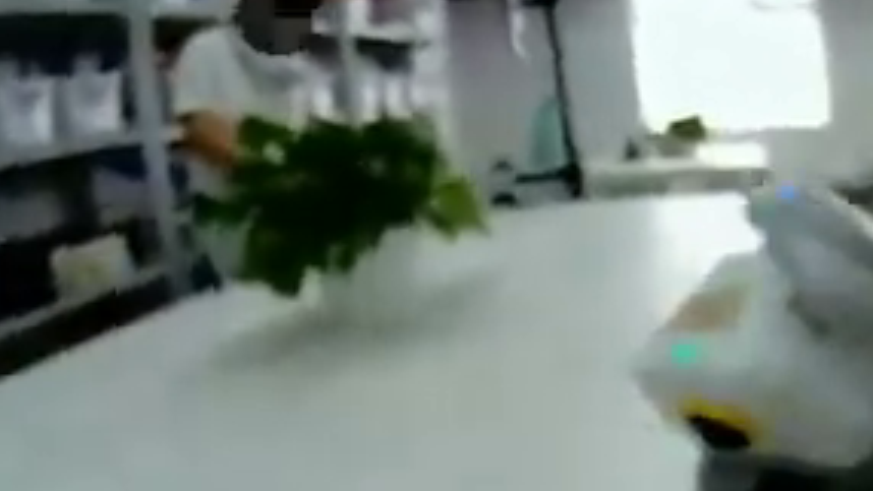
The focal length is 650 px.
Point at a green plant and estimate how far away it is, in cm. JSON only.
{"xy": [318, 190], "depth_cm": 72.9}
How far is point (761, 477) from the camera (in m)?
0.20
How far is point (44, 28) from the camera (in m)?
1.79
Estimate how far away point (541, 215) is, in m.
1.66
